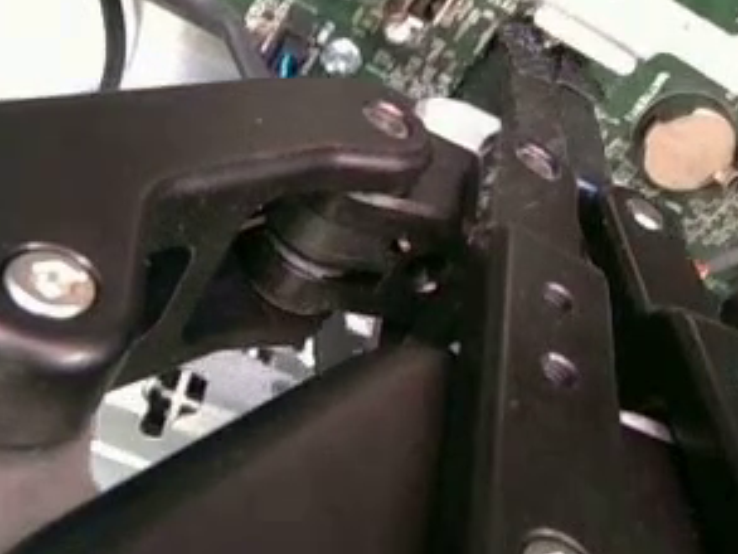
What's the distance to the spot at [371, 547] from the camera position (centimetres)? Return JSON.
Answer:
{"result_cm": 6.9}
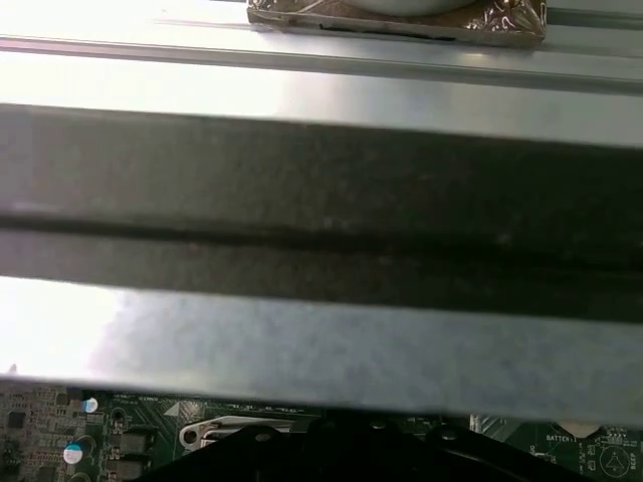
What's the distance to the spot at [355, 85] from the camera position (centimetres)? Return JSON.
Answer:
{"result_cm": 21.6}
